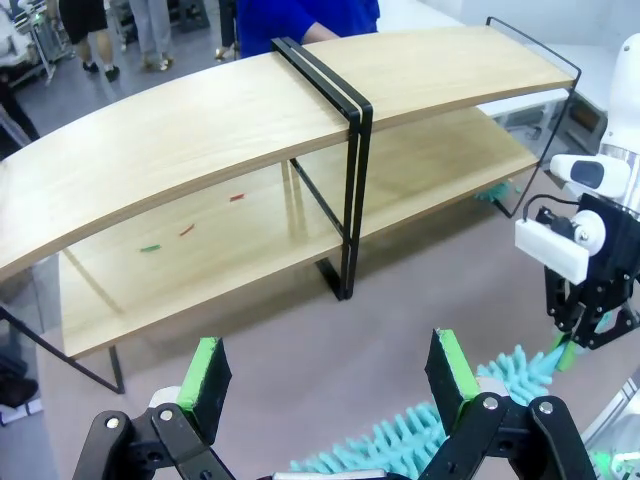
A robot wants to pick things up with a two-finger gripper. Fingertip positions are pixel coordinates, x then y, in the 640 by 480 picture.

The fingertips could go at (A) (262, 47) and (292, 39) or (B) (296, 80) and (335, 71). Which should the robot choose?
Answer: B

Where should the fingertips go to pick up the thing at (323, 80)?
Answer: [[296, 88], [351, 78]]

